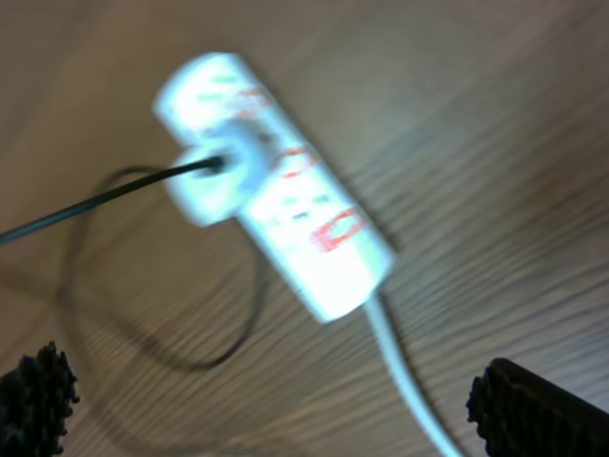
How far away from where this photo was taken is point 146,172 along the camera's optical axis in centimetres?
35.5

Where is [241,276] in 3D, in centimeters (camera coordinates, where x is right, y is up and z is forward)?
(-5.2, -3.9, 33.9)

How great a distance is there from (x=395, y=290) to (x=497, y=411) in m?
0.205

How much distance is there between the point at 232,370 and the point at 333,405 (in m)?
0.091

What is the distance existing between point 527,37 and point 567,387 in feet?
0.714

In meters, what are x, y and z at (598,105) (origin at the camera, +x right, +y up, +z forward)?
(0.166, 0.069, 0.239)

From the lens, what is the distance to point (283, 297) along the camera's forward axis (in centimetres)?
32.8

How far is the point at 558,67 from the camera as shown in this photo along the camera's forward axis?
243 millimetres

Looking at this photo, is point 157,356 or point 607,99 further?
point 157,356

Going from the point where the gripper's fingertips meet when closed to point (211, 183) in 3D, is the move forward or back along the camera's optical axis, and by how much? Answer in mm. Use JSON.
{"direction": "forward", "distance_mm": 179}

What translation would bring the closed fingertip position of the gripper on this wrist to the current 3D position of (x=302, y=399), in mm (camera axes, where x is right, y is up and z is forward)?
(3, -105, 242)

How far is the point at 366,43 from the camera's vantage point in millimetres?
278

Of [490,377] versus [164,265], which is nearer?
[490,377]

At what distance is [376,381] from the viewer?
1.024 feet

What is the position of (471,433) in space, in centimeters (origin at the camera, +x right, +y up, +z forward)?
(11.7, -14.4, 29.3)

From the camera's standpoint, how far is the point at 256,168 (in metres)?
0.259

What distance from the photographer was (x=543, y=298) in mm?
264

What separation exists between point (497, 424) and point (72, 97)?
415mm

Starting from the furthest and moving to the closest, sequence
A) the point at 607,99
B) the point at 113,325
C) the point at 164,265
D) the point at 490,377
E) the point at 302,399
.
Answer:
1. the point at 113,325
2. the point at 164,265
3. the point at 302,399
4. the point at 607,99
5. the point at 490,377

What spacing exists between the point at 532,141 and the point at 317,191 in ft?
0.438

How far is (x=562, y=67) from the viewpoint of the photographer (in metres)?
0.242

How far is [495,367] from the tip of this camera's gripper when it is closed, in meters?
0.048

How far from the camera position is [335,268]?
0.933 ft

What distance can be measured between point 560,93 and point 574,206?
0.067 metres

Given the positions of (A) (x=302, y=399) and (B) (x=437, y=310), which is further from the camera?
(A) (x=302, y=399)

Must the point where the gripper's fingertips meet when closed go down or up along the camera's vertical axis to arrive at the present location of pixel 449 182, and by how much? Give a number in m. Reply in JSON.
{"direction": "up", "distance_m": 0.065}

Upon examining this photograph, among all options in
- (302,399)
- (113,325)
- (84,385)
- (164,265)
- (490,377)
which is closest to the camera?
(490,377)
